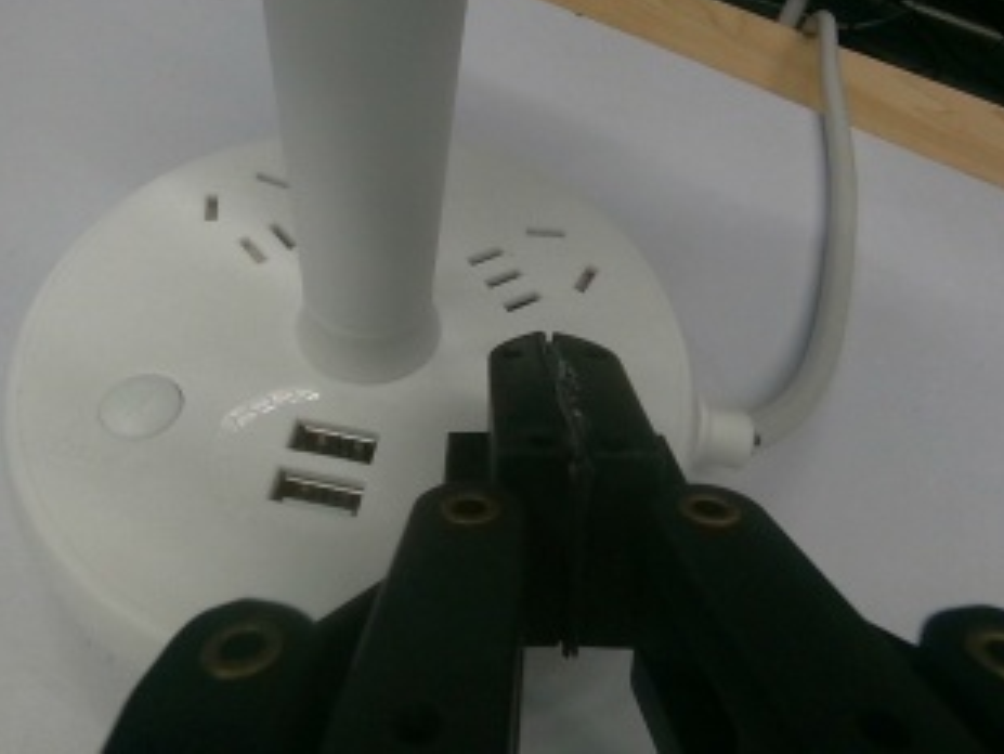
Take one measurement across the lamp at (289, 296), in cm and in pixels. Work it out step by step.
True size ≈ 10.7 cm
Endpoints: (7, 415), (552, 186)
Size in pixels = √((552 - 7)² + (415 - 186)²) = 591 px
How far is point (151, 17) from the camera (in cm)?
22.4
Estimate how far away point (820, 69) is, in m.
0.243
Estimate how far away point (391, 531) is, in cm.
10.0
